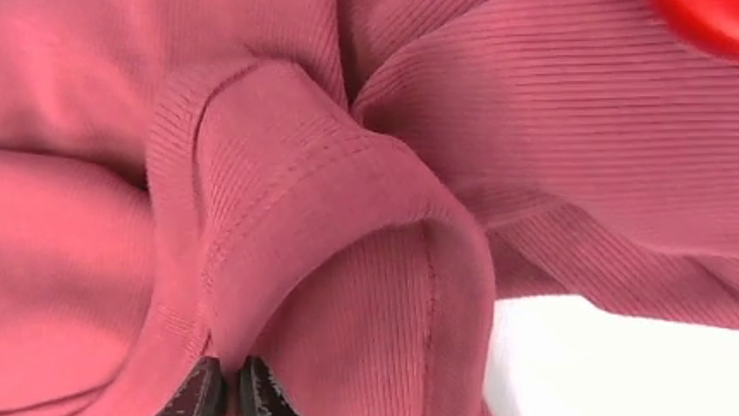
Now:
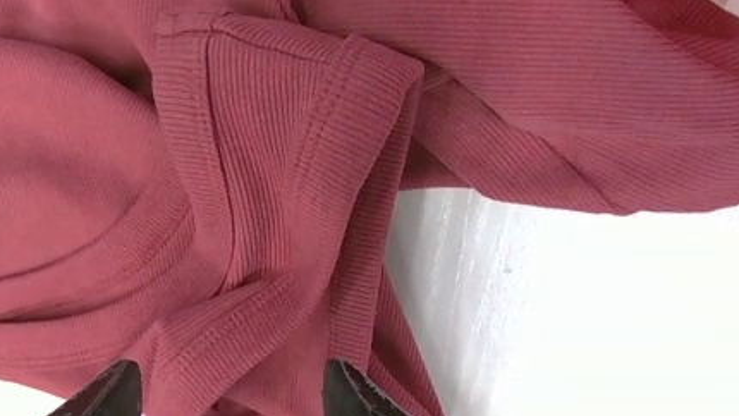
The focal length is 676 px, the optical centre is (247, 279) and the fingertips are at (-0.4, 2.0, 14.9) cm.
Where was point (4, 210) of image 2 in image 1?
[30, 336]
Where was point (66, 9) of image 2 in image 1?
[85, 117]
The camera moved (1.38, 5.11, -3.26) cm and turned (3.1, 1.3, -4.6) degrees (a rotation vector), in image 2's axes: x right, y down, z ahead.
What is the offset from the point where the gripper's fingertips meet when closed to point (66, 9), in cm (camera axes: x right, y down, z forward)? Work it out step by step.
In image 1: (85, 117)
Lens distortion: small
Without the rotation = (85, 117) rotated by (-3.1, -1.3, 4.6) degrees = (83, 141)
Parallax in y = 141 − 9 = 132 px
Pixels from centre = 141 − 279 = -138 px
Depth = (focal length × move down − pixels from centre × move ahead) ÷ parallax = (676 × 5.11 − (-138) × (-3.26)) ÷ 132 = (3454.36 − 449.88) ÷ 132 = 3004.48 ÷ 132 = 22.8 cm
Right of the camera = (x − centre x) × depth ÷ focal length = (66 − 247) × 22.8 ÷ 676 = -6.1 cm
Down from the camera = (y − centre y) × depth ÷ focal length = (9 − 279) × 22.8 ÷ 676 = -9.1 cm
Offset = (right, down, depth) − fingertips = (-6.1, -9.1, 22.8) − (-0.4, 2.0, 14.9) = (-5.7, -11.1, 7.9) cm
Between the fingers? no
